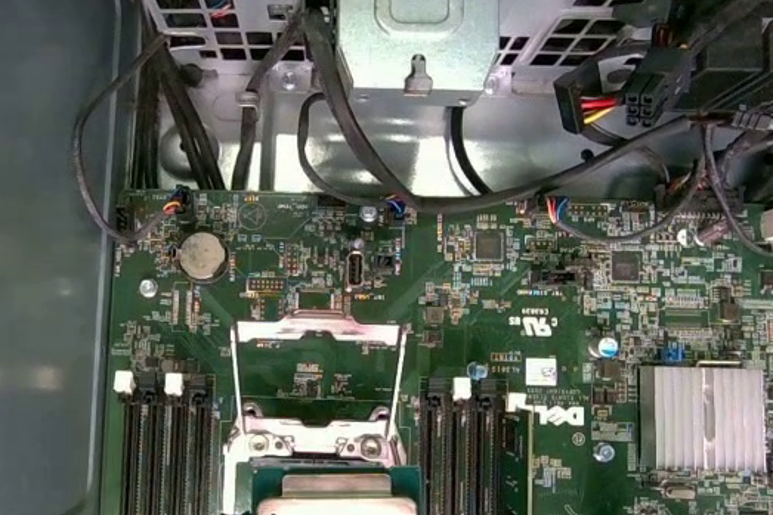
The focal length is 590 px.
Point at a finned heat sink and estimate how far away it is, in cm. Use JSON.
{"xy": [701, 419], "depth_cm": 23.2}
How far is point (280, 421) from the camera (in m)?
0.24
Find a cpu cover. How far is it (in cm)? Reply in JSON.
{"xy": [317, 331], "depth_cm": 25.0}
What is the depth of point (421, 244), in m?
0.25
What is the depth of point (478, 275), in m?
0.25
